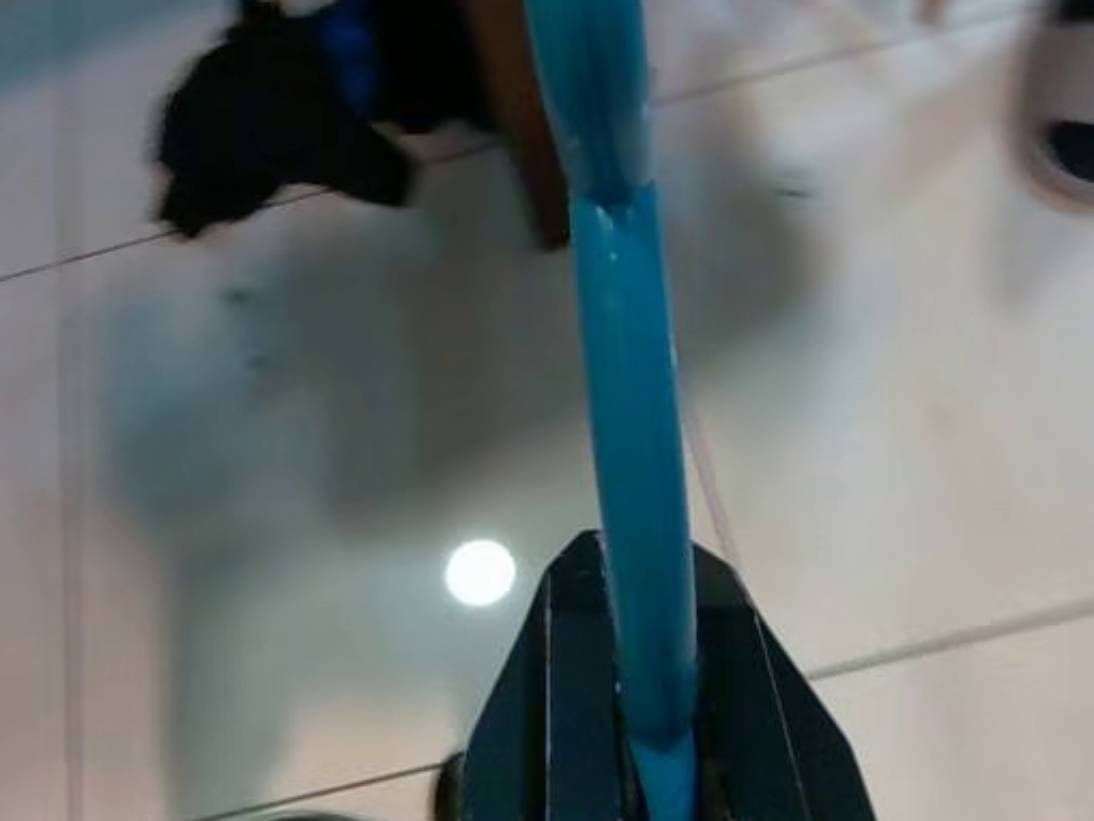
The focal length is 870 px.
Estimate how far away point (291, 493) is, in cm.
83.4
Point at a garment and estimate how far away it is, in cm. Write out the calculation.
Location: (261, 121)
Opposite edges: (257, 1), (284, 184)
Size in the image = sqrt((284 - 257)**2 + (184 - 1)**2) = 185 px
True size ~ 20.8 cm
Distance = focal length * true size / size in the image = 870 * 20.8 / 185 = 97.8 cm
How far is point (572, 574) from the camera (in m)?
0.088
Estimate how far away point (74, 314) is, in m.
0.910
